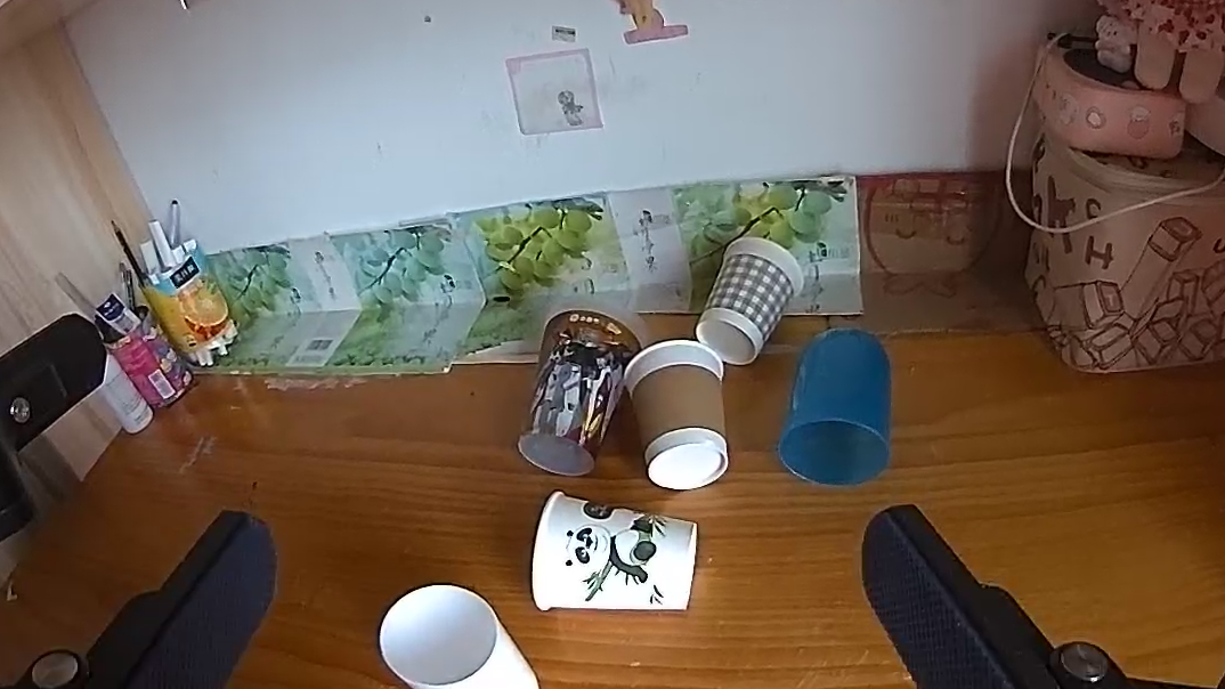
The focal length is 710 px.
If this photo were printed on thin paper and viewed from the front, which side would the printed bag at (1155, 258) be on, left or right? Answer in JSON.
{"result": "right"}

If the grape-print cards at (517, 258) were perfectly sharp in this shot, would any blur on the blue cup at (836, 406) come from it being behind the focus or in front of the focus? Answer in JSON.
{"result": "in front of the focus"}

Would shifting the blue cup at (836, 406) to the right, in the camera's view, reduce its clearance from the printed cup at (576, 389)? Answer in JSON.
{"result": "no"}

